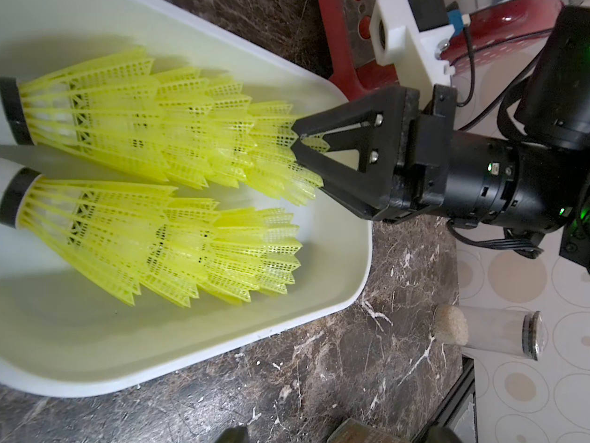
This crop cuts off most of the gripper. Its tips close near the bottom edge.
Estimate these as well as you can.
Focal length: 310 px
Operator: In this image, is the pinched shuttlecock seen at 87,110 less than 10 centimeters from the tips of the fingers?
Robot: Nope.
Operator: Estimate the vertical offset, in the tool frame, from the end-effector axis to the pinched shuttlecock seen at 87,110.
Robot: 8.2 centimeters up.
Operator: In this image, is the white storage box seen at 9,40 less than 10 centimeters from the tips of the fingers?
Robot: Nope.
